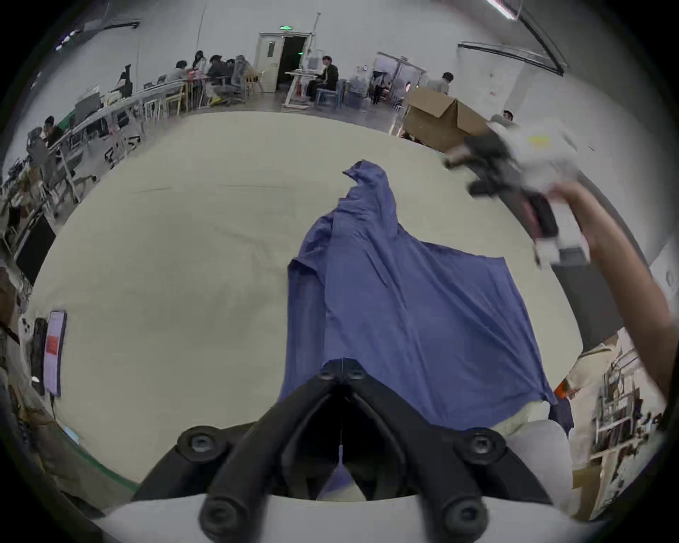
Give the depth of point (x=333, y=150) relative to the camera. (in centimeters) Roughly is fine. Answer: 63 cm.
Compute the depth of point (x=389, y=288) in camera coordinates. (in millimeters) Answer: 325 mm.
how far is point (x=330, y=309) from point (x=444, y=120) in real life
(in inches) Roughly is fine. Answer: 119 in.
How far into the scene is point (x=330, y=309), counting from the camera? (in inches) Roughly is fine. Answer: 11 in.
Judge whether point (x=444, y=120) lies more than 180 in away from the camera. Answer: No.
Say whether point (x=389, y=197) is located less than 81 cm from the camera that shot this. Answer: Yes.
